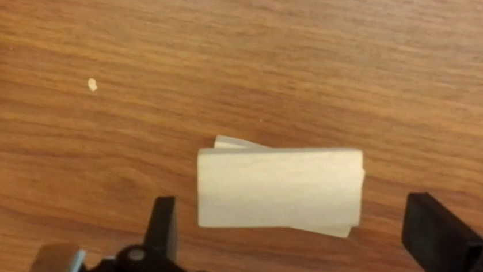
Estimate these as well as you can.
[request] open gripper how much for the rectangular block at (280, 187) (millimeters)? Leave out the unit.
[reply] 32
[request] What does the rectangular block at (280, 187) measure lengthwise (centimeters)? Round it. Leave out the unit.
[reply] 7
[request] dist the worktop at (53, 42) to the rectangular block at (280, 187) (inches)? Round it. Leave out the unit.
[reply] 5
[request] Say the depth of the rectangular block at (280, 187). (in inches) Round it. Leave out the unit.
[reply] 7
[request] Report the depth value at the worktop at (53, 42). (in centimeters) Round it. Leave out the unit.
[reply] 20
